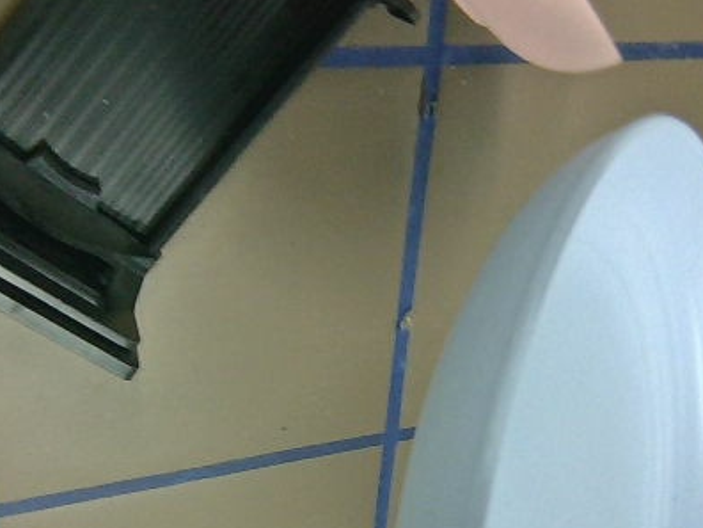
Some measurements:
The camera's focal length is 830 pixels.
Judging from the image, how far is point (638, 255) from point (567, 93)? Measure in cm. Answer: around 28.0 cm
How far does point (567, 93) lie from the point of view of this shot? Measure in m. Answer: around 0.480 m
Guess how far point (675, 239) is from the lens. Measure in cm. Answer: around 22.6 cm
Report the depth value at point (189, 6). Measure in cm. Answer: around 36.6 cm
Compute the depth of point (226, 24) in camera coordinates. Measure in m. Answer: around 0.375 m
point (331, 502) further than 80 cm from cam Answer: no
